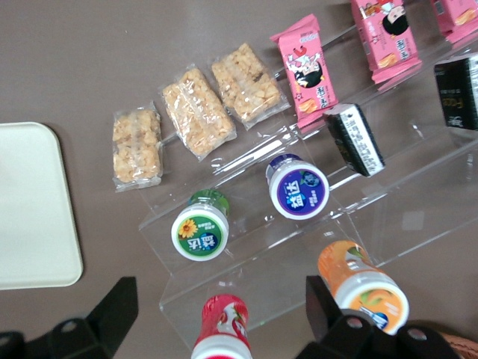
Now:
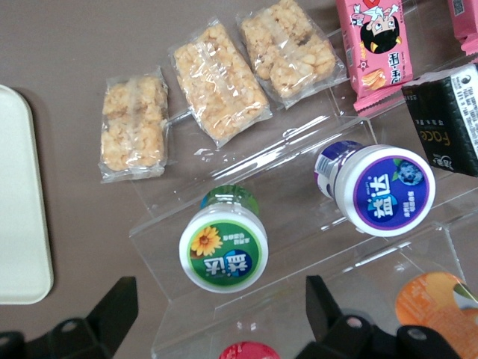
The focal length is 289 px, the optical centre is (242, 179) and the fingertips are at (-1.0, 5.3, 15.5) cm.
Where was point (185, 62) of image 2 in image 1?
[171, 98]
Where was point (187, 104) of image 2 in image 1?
[175, 129]
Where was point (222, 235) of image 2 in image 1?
[197, 224]
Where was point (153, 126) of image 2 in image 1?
[150, 148]
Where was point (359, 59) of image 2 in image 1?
[295, 93]
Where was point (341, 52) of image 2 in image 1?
[288, 82]
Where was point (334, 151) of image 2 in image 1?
[276, 162]
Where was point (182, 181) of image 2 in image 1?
[175, 186]
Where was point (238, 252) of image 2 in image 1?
[208, 234]
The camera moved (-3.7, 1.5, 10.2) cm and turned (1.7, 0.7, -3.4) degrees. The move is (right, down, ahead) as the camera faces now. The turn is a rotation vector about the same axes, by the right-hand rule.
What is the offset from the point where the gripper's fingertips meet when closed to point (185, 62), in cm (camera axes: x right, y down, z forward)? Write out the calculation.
In image 1: (171, 98)
Lens distortion: small
With the camera's turn undone = (171, 98) rotated by (-1.7, -0.7, 3.4) degrees = (172, 103)
Parallax in y = 103 - 62 = 41 px
Pixels from centre = 103 - 179 = -76 px
Depth = (focal length × move down - pixels from centre × move ahead) / parallax = (289 × 1.5 - (-76) × 10.2) / 41 = (433.5 - (-775.2)) / 41 = 1208.7 / 41 = 29.5 cm
Right of the camera ≈ -5.8 cm
Down from the camera ≈ -12.1 cm
From the fingertips = (right, down, depth) - fingertips = (-5.8, -12.1, 29.5) - (-1.0, 5.3, 15.5) = (-4.8, -17.4, 14.0) cm
Would closing now pinch that exact spot? no
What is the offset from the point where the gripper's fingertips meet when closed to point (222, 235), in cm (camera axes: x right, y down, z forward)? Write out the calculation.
In image 1: (197, 224)
Lens distortion: small
With the camera's turn undone = (197, 224) rotated by (-1.7, -0.7, 3.4) degrees = (190, 230)
Parallax in x = 190 - 222 = -32 px
Pixels from centre = 190 - 242 = -52 px
Depth = (focal length × move right - pixels from centre × move ahead) / parallax = (289 × (-3.7) - (-52) × 10.2) / (-32) = (-1069.3 - (-530.4)) / (-32) = -538.9 / (-32) = 16.8 cm
Right of the camera = (x - centre x) × depth / focal length = (222 - 242) × 16.8 / 289 = -1.2 cm
Down from the camera = (y - centre y) × depth / focal length = (235 - 179) × 16.8 / 289 = 3.3 cm
From the fingertips = (right, down, depth) - fingertips = (-1.2, 3.3, 16.8) - (-1.0, 5.3, 15.5) = (-0.2, -2.0, 1.3) cm
Would closing now pinch that exact spot? no
